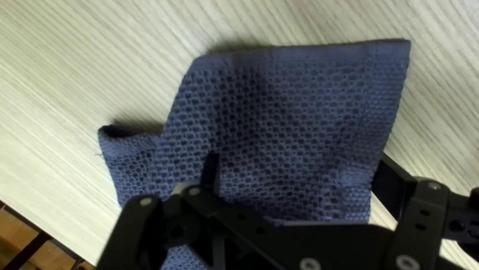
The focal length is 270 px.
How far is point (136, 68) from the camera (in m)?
0.180
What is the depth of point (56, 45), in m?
0.184
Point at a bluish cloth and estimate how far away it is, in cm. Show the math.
Position in the image: (287, 123)
Edges: (98, 134), (391, 130)
Size in pixels = √((391 - 98)² + (134 - 130)²) = 293 px
True size ≈ 18.9 cm
Depth = focal length · true size / size in pixels = 270 · 18.9 / 293 = 17.4 cm
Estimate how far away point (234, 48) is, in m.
0.161
